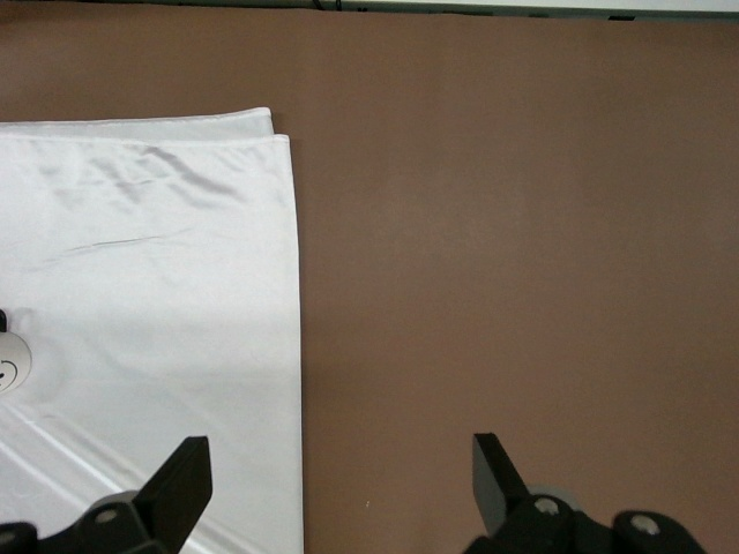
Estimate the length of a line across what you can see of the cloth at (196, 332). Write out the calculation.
Physical size ≈ 39.7 cm
Opposite edges: (15, 332), (298, 332)
Size in pixels = 298 - 15 = 283 px
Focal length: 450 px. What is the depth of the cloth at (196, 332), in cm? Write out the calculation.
Depth = focal length · physical size / size in pixels = 450 · 39.7 / 283 = 63.1 cm
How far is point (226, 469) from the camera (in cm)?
63.6
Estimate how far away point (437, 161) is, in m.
0.627
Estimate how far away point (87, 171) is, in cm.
61.6
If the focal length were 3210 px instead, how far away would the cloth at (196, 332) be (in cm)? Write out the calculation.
Depth = focal length · physical size / size in pixels = 3210 · 39.7 / 283 = 450.3 cm
